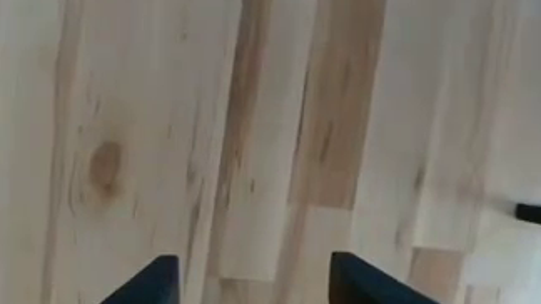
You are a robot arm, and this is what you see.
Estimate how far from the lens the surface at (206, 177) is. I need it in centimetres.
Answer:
31.8 cm
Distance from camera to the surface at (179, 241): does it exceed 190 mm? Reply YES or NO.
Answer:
YES
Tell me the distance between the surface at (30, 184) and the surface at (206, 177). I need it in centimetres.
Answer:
10.0 cm
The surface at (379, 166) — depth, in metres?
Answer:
0.348 m
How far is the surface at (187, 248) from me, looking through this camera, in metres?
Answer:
0.318 m
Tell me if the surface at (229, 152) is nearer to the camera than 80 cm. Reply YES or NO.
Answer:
YES
